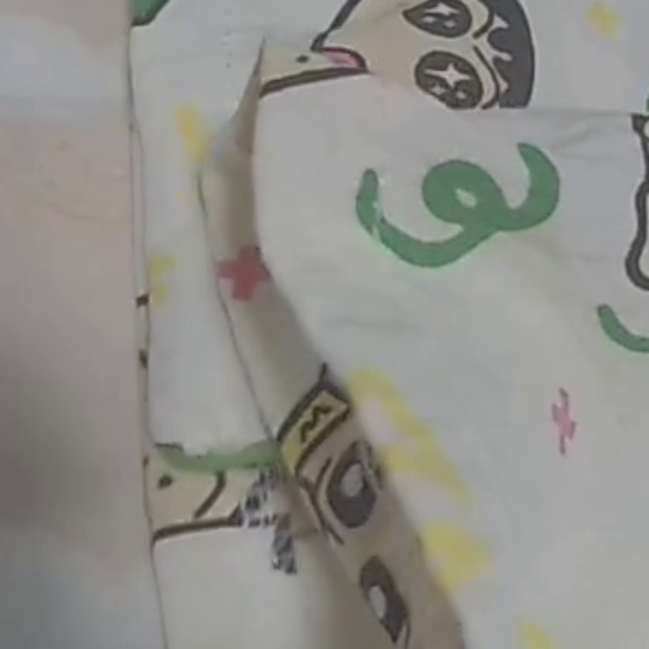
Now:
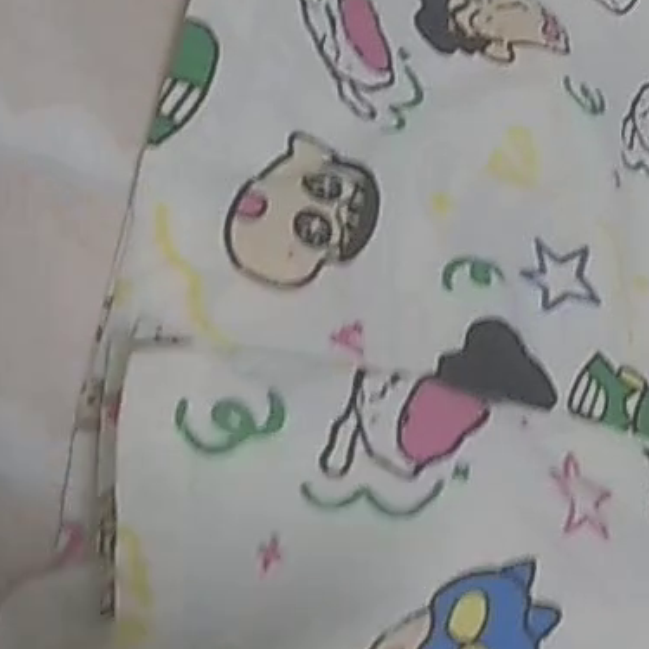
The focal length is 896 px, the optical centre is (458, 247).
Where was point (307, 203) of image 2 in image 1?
[426, 44]
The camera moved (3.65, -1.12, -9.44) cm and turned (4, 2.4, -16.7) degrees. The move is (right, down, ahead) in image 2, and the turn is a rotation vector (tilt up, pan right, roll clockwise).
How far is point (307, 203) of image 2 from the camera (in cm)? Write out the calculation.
Match in image 1: (426, 44)
Lens distortion: small
Without the rotation = (426, 44) rotated by (-4, -2.4, 16.7) degrees = (440, 102)
Shift in x = 440 - 307 = 133 px
Pixels from centre = 440 - 458 = -18 px
Depth = (focal length * move right - pixels from centre * move ahead) / shift = (896 * 3.65 - (-18) * (-9.44)) / 133 = (3270.4 - 169.92) / 133 = 3100.48 / 133 = 23.3 cm
